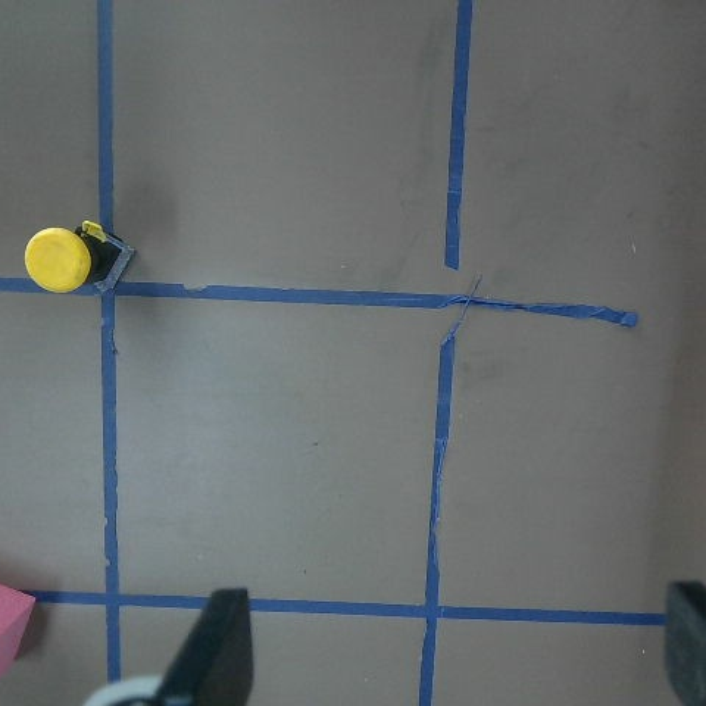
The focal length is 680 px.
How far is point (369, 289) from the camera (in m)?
0.48
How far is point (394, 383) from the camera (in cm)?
49.2
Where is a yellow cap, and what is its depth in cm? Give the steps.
Position in the image: (58, 261)
Endpoints: (58, 228), (58, 291)
Apparent size = 291 − 228 = 63 px
True size ≈ 3.7 cm
Depth = focal length × true size ÷ apparent size = 680 × 3.7 ÷ 63 = 39.9 cm
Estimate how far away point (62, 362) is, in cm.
49.0
